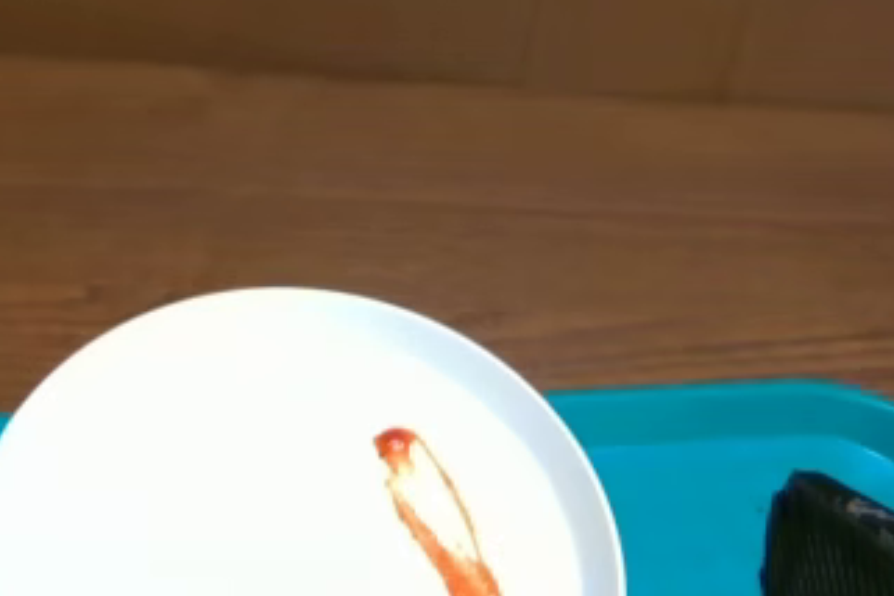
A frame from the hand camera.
Only counting the approach direction, the tray seen at 694,444 is forward of the fingertip plane by 19.9 cm.
Aligning the TCP with the white plate seen at 193,555 requires a shift to the left.
The lateral shift required before the jaws line up with the tray seen at 694,444 is 14.1 cm right.
To be level with the white plate seen at 193,555, the gripper must still advance 12.9 cm.
